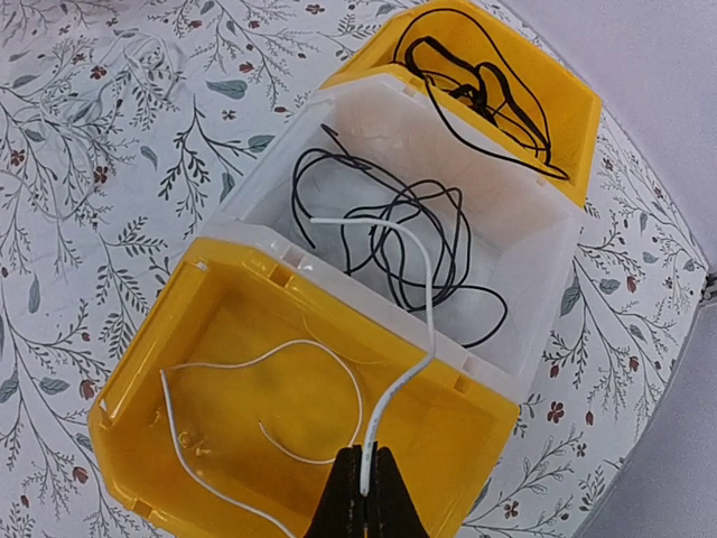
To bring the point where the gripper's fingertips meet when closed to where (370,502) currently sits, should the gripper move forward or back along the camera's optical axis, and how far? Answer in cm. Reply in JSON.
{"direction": "back", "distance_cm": 2.4}

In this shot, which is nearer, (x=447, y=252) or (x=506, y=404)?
(x=506, y=404)

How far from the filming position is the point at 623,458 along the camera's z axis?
248mm

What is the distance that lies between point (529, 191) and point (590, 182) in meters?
0.175

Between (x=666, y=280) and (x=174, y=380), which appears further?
(x=666, y=280)

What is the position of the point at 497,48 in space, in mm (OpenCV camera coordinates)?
(106, -167, 247)

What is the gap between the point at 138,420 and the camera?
0.170 metres

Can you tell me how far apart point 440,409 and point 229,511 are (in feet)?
0.419

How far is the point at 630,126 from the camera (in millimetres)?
374

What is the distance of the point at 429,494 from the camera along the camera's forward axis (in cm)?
15.8

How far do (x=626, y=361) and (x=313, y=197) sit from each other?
0.296 metres

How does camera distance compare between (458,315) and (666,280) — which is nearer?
(458,315)

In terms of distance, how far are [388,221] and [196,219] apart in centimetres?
12.3

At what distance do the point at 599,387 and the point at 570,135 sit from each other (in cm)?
20.0

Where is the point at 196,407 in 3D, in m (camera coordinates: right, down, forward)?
(-0.094, 0.081, 0.196)

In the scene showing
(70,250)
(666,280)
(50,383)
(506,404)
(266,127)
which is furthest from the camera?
(666,280)

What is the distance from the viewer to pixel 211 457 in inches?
7.49

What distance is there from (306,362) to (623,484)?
11.74 inches

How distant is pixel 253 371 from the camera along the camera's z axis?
0.209m

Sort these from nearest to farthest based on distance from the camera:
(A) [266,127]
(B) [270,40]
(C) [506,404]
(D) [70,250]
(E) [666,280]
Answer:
(C) [506,404] < (D) [70,250] < (A) [266,127] < (B) [270,40] < (E) [666,280]

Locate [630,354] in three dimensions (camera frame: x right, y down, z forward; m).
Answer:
(0.240, 0.078, 0.275)

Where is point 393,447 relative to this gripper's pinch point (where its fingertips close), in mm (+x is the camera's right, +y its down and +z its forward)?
(19, 57, 119)

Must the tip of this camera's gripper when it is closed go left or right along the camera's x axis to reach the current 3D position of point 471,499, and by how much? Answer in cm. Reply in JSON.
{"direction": "right", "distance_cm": 4.7}

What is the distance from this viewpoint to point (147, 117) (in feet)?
0.775

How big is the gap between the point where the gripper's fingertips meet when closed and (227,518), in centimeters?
9.4

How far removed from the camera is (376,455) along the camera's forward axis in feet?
0.277

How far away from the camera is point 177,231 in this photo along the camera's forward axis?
0.727 ft
